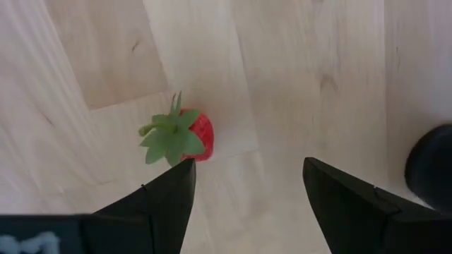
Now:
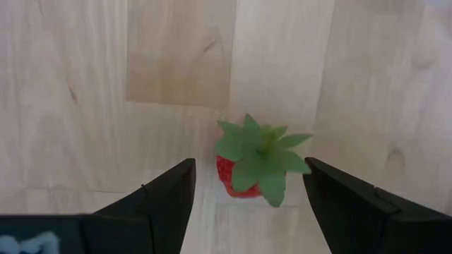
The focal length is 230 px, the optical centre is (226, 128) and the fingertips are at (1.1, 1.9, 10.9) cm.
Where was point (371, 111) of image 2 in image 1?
[291, 52]
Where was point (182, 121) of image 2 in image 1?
[138, 111]
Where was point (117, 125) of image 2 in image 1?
[91, 132]
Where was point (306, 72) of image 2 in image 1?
[222, 38]
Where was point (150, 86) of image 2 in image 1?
[102, 93]
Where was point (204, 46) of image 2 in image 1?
[131, 46]
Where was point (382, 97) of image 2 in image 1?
[296, 36]
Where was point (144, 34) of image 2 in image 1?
[81, 55]
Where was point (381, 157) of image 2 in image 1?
[314, 88]
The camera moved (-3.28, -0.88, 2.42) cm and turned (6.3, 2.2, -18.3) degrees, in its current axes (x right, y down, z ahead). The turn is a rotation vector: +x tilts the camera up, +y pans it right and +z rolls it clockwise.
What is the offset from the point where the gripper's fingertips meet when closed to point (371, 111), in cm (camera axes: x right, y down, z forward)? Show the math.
Match in image 1: (291, 52)
Lens distortion: small
With the camera's turn undone = (291, 52) rotated by (-6.3, -2.2, 18.3) degrees = (296, 101)
Shift in x = 296 - 371 = -75 px
Pixels from centre = 296 - 226 = 70 px
Depth = (focal length · move right - pixels from centre · move ahead) / shift = (230 · (-3.28) - 70 · 2.42) / (-75) = (-754.4 - 169.4) / (-75) = -923.8 / (-75) = 12.3 cm
Right of the camera = (x - centre x) · depth / focal length = (371 - 226) · 12.3 / 230 = 7.8 cm
Down from the camera = (y - centre y) · depth / focal length = (111 - 128) · 12.3 / 230 = -0.9 cm
From the fingertips = (right, down, depth) - fingertips = (7.8, -0.9, 12.3) - (1.1, 1.9, 10.9) = (6.7, -2.8, 1.4) cm
Between the fingers? no
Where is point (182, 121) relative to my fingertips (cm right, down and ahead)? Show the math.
Match in image 1: (138, 111)
Lens distortion: small
With the camera's turn undone = (138, 111) rotated by (-6.3, -2.2, 18.3) degrees = (135, 107)
Shift in x = 135 - 182 = -47 px
Pixels from centre = 135 - 226 = -91 px
Depth = (focal length · move right - pixels from centre · move ahead) / shift = (230 · (-3.28) - (-91) · 2.42) / (-47) = (-754.4 - (-220.22)) / (-47) = -534.18 / (-47) = 11.4 cm
Right of the camera = (x - centre x) · depth / focal length = (182 - 226) · 11.4 / 230 = -2.2 cm
Down from the camera = (y - centre y) · depth / focal length = (121 - 128) · 11.4 / 230 = -0.3 cm
From the fingertips = (right, down, depth) - fingertips = (-2.2, -0.3, 11.4) - (1.1, 1.9, 10.9) = (-3.3, -2.2, 0.5) cm
Between the fingers? no
